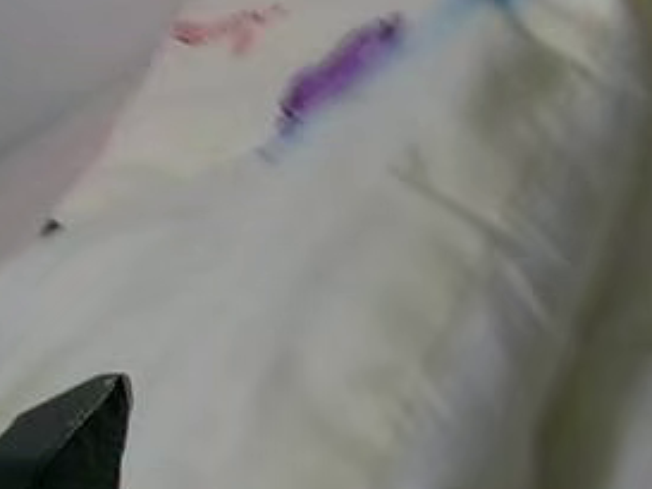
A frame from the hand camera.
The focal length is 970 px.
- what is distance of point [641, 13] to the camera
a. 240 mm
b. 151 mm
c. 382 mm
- a
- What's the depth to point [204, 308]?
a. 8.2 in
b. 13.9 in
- a
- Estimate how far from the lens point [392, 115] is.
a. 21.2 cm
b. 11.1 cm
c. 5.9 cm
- a
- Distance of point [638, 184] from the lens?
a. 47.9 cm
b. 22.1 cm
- b
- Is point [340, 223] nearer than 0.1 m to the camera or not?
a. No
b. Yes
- a
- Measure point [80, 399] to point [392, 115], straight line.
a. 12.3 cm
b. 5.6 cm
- a
